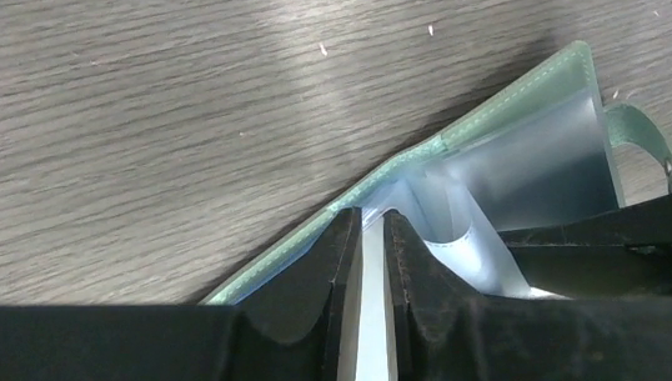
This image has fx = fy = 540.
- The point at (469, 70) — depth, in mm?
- That's 171 millimeters.
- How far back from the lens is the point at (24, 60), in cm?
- I'd say 12.5 centimeters.
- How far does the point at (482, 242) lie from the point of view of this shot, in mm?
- Roughly 181 millimeters.
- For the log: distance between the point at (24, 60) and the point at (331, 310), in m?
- That's roughly 0.094 meters.
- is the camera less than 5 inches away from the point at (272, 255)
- No.
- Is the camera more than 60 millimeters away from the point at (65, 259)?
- Yes.
